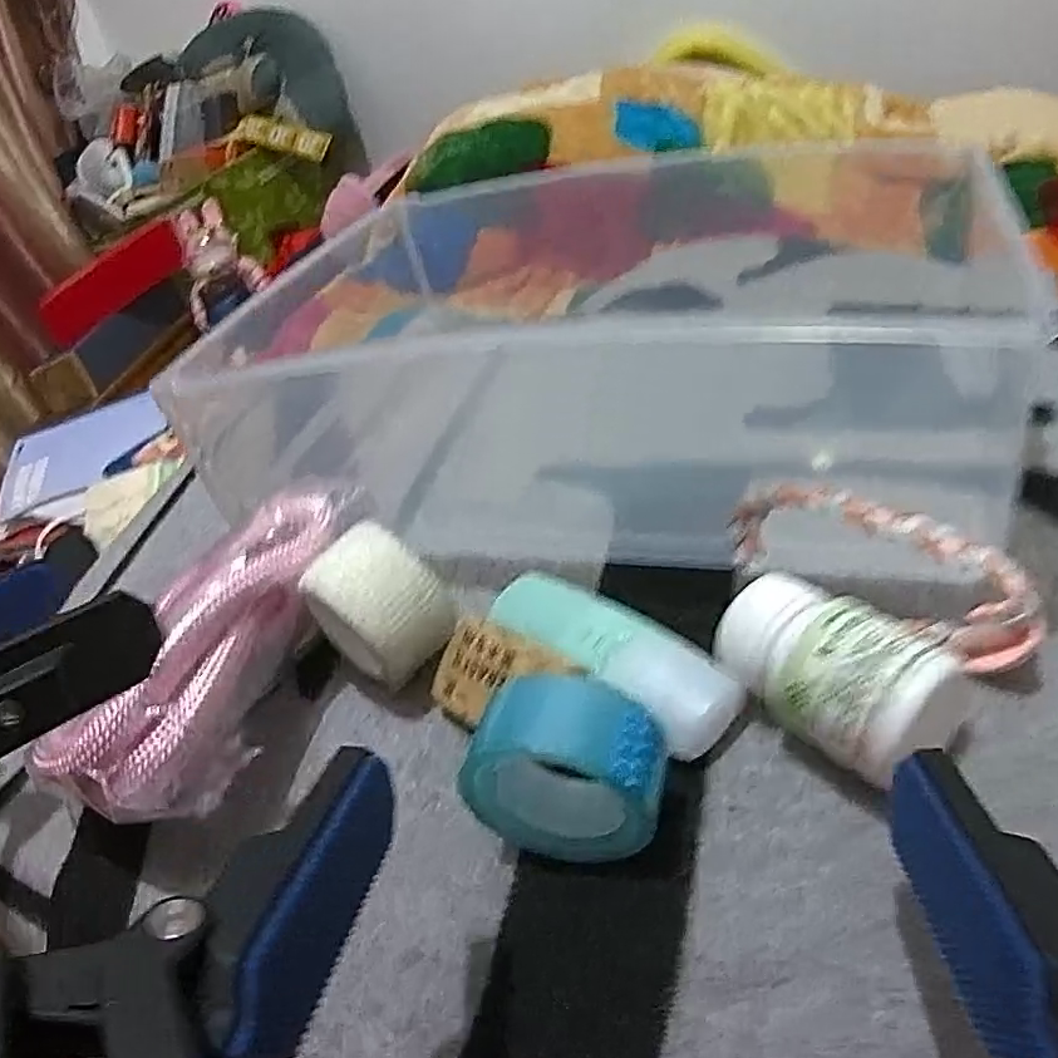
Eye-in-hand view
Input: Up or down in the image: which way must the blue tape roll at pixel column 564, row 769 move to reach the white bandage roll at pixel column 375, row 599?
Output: Up
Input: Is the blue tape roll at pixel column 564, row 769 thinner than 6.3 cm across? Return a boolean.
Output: True
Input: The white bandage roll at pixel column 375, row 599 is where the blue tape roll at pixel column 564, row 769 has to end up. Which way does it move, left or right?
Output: Left
